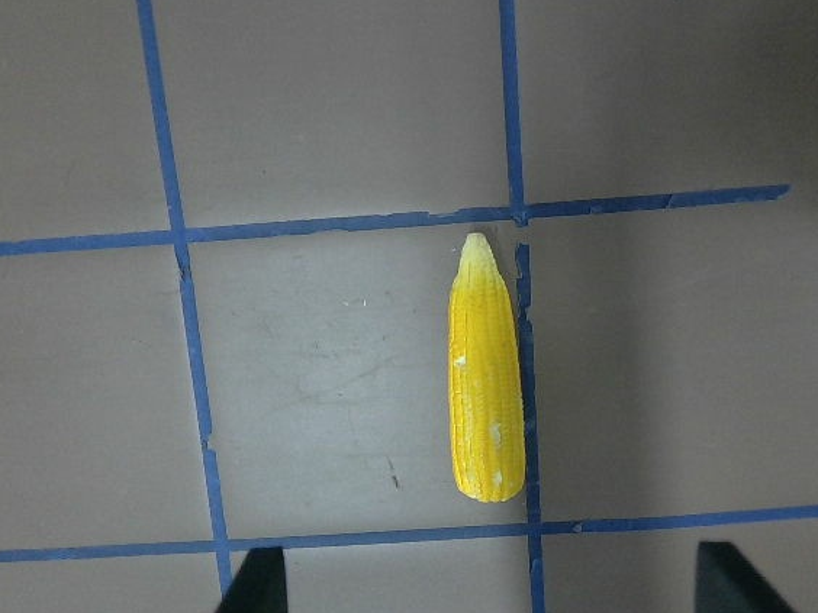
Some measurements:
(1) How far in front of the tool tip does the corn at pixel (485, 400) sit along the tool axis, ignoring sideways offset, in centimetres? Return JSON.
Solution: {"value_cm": 27.9}
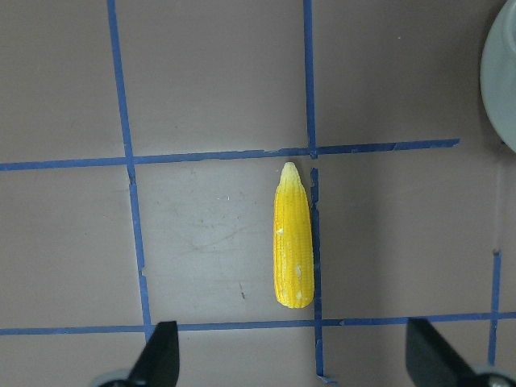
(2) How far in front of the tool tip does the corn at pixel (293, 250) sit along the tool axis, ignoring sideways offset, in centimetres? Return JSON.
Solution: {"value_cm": 28.8}
